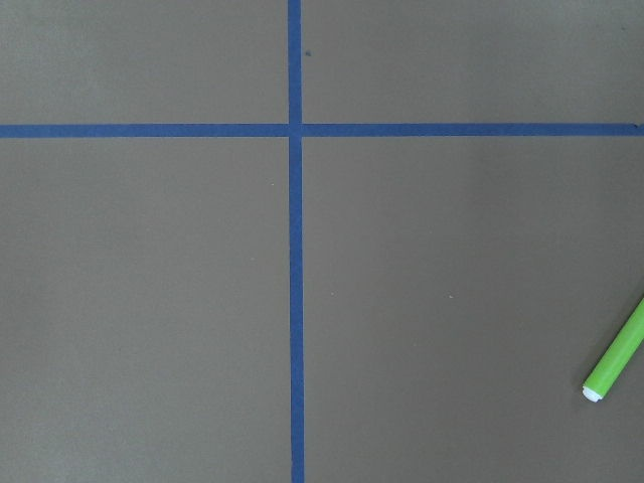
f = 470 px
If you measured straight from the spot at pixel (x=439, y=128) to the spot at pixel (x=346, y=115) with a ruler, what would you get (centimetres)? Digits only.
7.3

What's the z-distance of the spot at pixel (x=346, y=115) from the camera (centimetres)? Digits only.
36.3

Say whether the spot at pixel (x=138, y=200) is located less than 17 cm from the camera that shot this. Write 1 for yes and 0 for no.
0

